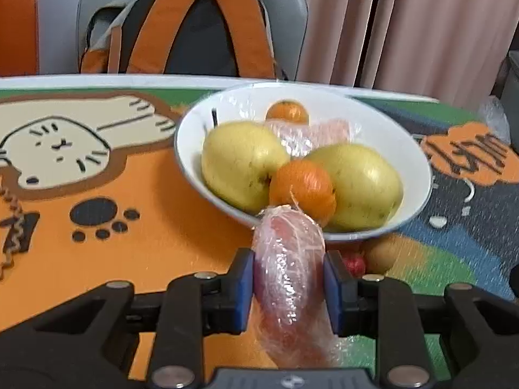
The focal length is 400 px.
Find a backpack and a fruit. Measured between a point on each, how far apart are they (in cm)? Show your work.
Backpack: pixel (194, 27), depth ≈ 66.4 cm
Fruit: pixel (368, 187), depth ≈ 24.8 cm
Difference in the image plane ≈ 33.4 cm
Depth difference = 66.4 - 24.8 = 41.6 cm
Straight-line distance = √(difference in the image plane² + depth difference²) = √(33.4² + 41.6²) = 53.3 cm
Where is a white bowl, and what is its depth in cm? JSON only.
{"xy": [386, 136], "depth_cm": 36.0}
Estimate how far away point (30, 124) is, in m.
0.340
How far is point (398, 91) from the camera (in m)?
1.793
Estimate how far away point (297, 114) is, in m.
0.355
